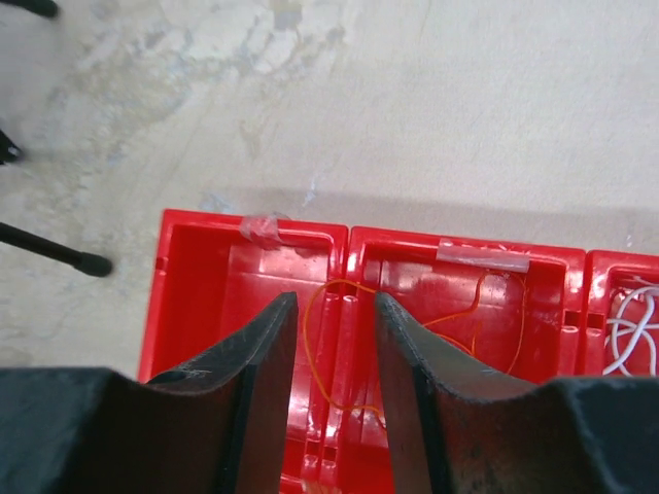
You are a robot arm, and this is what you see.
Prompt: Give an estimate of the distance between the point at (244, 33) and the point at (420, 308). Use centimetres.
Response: 26.9 cm

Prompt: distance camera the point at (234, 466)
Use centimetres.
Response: 6.6 cm

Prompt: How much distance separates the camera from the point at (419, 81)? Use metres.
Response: 0.304 m

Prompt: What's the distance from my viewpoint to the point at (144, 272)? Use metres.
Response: 0.342 m

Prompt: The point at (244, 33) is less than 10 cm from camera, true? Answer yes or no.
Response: No

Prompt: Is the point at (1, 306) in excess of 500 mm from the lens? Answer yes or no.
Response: No

